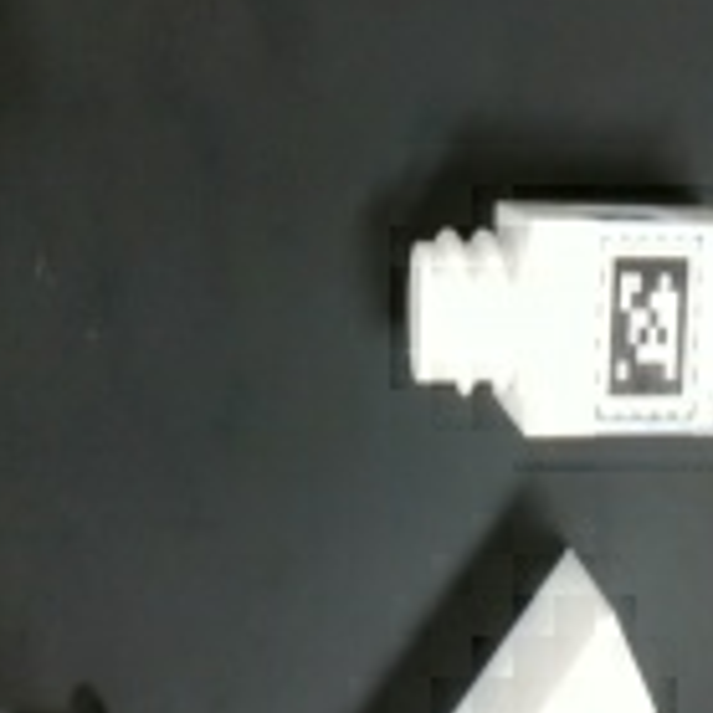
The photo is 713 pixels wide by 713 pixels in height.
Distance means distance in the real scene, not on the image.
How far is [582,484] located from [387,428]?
58 mm

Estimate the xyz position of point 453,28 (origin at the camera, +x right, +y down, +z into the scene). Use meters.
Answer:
(0.026, -0.049, 0.215)

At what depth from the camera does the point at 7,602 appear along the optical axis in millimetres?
215

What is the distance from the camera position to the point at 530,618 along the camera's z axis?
22.5 centimetres

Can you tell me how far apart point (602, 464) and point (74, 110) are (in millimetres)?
153

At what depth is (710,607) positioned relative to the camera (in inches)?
9.51

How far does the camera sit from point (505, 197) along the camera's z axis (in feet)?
0.725

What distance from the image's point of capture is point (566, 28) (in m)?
0.218

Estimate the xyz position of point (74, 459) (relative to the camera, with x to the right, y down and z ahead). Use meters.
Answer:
(-0.073, 0.015, 0.214)

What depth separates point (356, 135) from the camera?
0.214 metres

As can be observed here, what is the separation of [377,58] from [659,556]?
0.118 m

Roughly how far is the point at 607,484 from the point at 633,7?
7.7cm

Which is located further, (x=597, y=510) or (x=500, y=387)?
(x=597, y=510)

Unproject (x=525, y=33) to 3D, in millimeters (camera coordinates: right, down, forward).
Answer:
(46, -49, 217)

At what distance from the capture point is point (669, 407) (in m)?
0.200

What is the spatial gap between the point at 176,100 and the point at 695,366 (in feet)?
0.447

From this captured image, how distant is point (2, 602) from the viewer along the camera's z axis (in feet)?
0.705

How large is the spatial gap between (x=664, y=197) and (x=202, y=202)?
0.128 meters

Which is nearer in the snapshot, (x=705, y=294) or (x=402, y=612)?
(x=705, y=294)

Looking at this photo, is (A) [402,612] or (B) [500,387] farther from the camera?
(A) [402,612]

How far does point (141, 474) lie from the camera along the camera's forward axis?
0.711ft
